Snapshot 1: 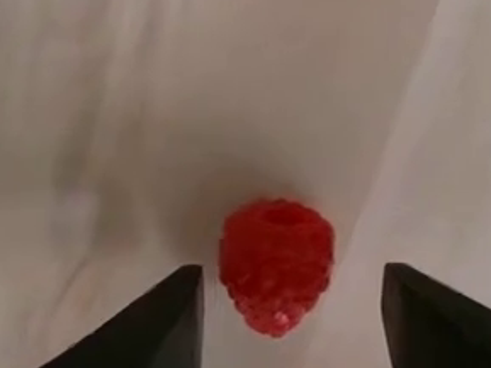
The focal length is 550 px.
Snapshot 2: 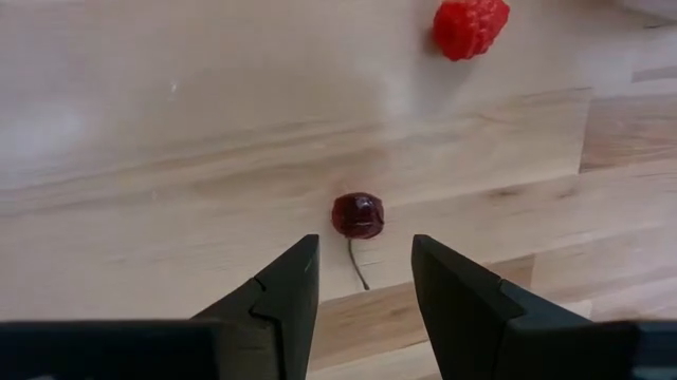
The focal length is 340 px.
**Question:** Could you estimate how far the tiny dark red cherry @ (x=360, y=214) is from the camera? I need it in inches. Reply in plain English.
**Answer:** Around 5 inches.

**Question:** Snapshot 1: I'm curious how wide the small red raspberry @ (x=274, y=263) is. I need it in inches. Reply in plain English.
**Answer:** My estimate is 1 inch.

